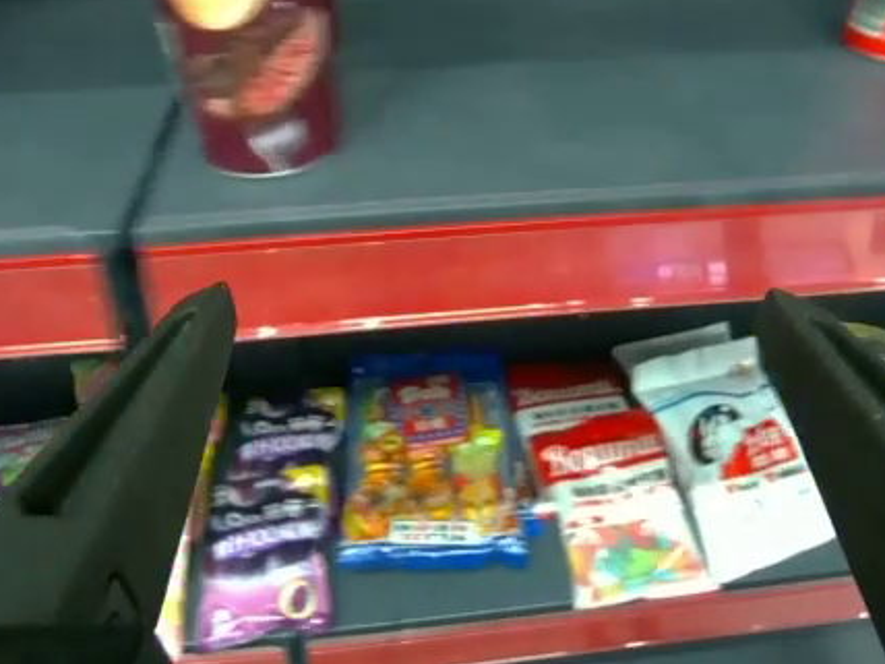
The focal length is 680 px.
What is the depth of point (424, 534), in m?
0.592
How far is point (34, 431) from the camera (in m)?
0.705
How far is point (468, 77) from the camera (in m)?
0.364
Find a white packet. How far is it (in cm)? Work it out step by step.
Pixel: (702, 387)
Edges: (688, 352), (776, 562)
Apparent size = √((776 − 688)² + (562 − 352)²) = 228 px
Actual size ≈ 21.2 cm
Depth = focal length × actual size ÷ apparent size = 680 × 21.2 ÷ 228 = 63.2 cm
